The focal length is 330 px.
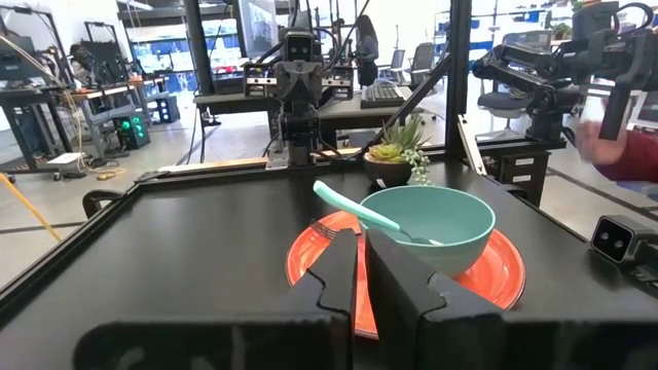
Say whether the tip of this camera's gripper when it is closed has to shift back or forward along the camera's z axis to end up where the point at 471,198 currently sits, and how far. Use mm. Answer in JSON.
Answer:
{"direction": "forward", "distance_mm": 279}

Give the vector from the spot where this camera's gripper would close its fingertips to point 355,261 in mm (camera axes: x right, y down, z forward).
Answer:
(-4, -1, -28)

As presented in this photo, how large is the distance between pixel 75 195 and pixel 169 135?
203.4 centimetres

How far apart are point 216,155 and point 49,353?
315.3cm

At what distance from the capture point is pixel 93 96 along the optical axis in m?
3.912

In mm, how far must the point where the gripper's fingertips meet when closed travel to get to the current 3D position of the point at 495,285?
290

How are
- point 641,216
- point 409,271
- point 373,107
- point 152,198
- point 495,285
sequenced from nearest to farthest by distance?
point 409,271
point 495,285
point 152,198
point 373,107
point 641,216

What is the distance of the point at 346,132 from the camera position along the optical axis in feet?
3.550

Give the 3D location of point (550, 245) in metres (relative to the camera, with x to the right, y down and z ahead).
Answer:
(0.283, 0.073, 0.426)

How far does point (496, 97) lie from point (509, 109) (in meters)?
0.168

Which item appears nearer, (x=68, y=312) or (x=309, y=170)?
(x=68, y=312)

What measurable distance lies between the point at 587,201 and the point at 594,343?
2.718 m

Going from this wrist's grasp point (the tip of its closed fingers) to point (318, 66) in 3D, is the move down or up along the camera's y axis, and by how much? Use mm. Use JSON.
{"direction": "up", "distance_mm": 219}

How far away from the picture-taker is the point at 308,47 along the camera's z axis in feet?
1.846

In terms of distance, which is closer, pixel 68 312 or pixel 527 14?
pixel 68 312

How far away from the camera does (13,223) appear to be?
2.626m

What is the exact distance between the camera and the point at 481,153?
770 mm

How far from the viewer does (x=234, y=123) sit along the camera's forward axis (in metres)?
4.564

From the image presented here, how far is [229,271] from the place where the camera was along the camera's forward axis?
16.97 inches

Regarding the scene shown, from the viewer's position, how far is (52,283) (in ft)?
1.426

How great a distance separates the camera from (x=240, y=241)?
0.502 metres

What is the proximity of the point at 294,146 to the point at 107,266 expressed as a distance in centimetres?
42.1

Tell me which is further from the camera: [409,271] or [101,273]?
[101,273]

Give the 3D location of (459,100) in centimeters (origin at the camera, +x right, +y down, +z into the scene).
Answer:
(27.7, -19.2, 72.2)

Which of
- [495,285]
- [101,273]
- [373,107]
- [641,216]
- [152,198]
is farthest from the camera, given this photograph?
[641,216]

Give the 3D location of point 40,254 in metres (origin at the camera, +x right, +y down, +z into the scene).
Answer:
(-1.912, 0.433, 2.163)

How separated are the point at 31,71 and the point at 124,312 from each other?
4.631 meters
